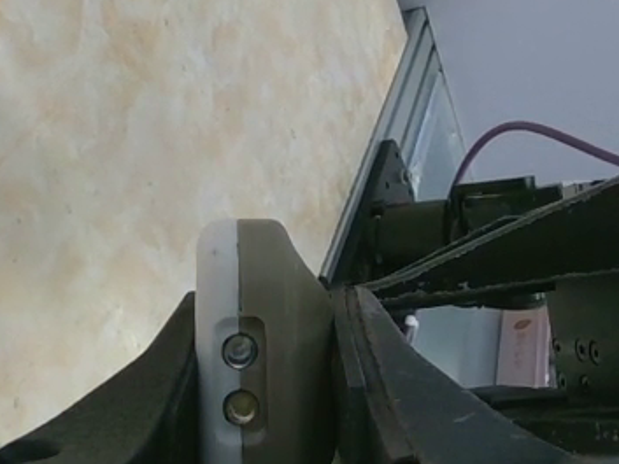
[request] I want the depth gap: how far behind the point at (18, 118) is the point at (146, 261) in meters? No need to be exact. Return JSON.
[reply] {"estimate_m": 0.06}
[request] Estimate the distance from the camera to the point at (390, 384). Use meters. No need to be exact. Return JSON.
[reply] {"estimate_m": 0.10}
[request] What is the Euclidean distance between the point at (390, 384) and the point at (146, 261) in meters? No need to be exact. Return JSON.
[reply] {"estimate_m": 0.25}
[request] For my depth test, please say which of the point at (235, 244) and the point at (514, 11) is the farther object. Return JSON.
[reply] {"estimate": "point at (514, 11)"}
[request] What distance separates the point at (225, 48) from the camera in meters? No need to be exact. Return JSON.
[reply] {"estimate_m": 0.41}
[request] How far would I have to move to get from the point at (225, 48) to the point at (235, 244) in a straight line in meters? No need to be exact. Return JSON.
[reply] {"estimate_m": 0.32}
